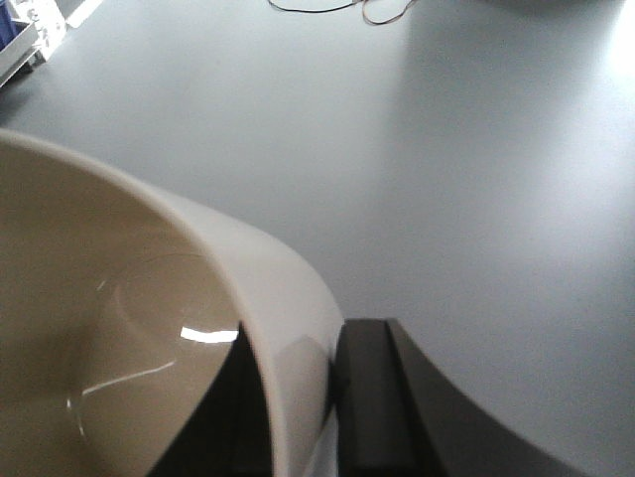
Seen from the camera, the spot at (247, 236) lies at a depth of 120 mm.
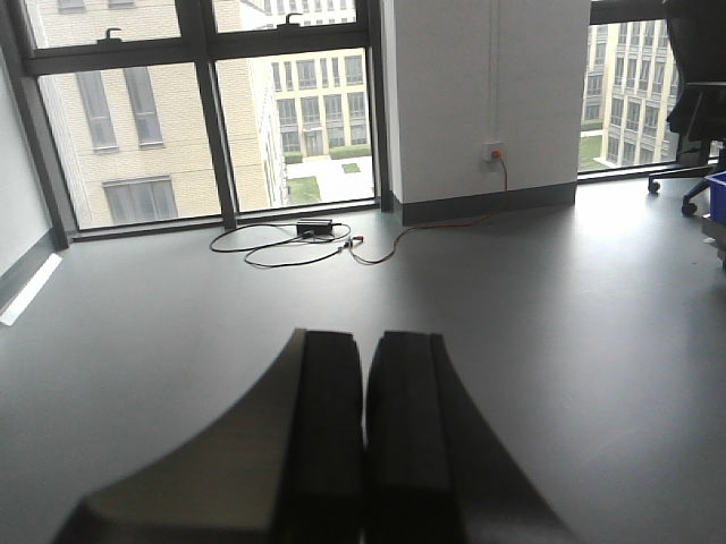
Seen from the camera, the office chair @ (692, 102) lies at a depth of 2418 mm.
